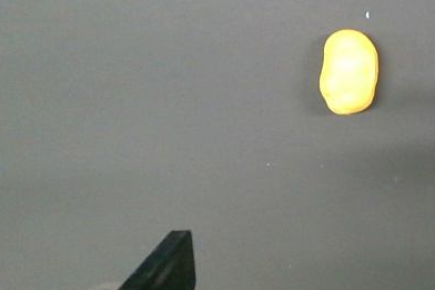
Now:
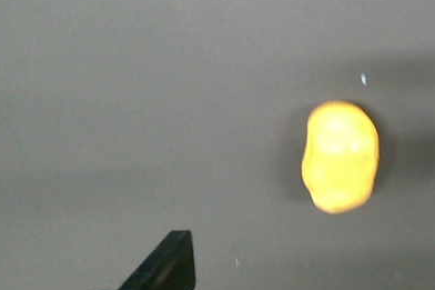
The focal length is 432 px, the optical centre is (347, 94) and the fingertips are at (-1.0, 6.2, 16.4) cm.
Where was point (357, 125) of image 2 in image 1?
[362, 45]
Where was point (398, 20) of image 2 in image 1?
out of view
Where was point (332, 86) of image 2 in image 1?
[343, 18]
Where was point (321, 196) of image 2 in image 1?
[334, 99]
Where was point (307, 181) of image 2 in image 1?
[324, 89]
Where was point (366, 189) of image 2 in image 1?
[369, 94]
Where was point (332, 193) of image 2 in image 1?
[343, 97]
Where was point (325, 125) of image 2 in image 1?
[338, 44]
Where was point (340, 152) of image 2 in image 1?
[349, 66]
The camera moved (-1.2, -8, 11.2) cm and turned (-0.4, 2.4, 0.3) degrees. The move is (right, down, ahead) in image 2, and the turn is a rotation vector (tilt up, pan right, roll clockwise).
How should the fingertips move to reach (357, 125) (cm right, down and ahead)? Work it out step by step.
Same point in image 1: (362, 45)
Lens distortion: small
Without the rotation = (362, 45) rotated by (0.4, -2.4, -0.3) degrees = (344, 42)
Shift in y = 42 - 125 = -83 px
Pixels from centre = 42 - 94 = -52 px
Depth = (focal length * move down - pixels from centre * move ahead) / shift = (432 * (-8) - (-52) * 11.2) / (-83) = (-3456 - (-582.4)) / (-83) = -2873.6 / (-83) = 34.6 cm
Right of the camera = (x - centre x) * depth / focal length = (357 - 347) * 34.6 / 432 = 0.8 cm
Down from the camera = (y - centre y) * depth / focal length = (125 - 94) * 34.6 / 432 = 2.5 cm
From the fingertips = (right, down, depth) - fingertips = (0.8, 2.5, 34.6) - (-1.0, 6.2, 16.4) = (1.8, -3.7, 18.2) cm
Is that point where the fingertips would close? no
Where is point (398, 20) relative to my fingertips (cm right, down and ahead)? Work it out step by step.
Same point in image 1: out of view, so can't triangulate
Depth by eye ~ 36.2 cm
Right of the camera = (x - centre x) * depth / focal length = (398 - 347) * 36.2 / 432 = 4.3 cm
Down from the camera = (y - centre y) * depth / focal length = (20 - 94) * 36.2 / 432 = -6.2 cm
From the fingertips = (right, down, depth) - fingertips = (4.3, -6.2, 36.2) - (-1.0, 6.2, 16.4) = (5.3, -12.4, 19.8) cm
Is that point where the fingertips would close? no
